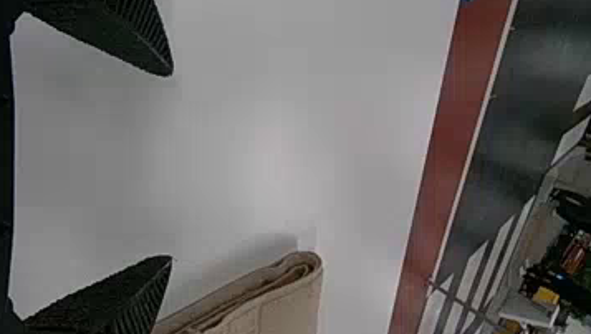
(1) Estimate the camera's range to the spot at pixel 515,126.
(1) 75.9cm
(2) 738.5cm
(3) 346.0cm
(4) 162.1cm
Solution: 3
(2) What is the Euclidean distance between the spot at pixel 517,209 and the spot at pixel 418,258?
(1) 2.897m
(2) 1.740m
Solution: 1
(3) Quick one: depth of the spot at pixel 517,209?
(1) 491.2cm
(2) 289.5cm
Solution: 1
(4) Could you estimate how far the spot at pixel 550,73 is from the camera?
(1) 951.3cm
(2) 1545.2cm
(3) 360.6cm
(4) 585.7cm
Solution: 3
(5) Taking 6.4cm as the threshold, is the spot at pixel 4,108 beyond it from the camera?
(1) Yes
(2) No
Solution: 1
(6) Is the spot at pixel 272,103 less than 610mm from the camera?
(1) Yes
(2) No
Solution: 1
